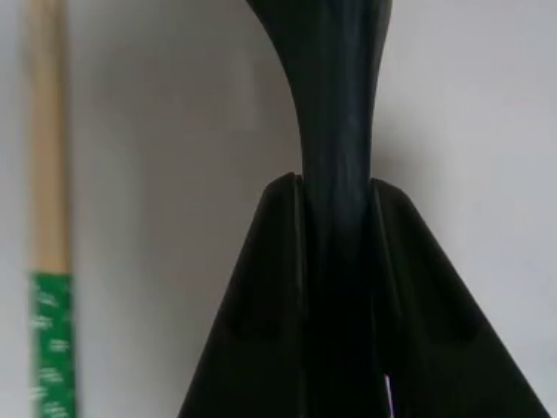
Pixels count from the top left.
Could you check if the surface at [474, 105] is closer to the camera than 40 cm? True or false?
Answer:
true
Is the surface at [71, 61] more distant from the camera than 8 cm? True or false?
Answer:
true
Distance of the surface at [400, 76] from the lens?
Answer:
Estimated at 17.6 cm.
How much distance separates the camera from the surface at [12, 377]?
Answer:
I'd estimate 17.6 cm.
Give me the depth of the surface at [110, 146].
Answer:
The depth is 18.0 cm.
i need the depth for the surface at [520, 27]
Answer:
Estimated at 17.1 cm.
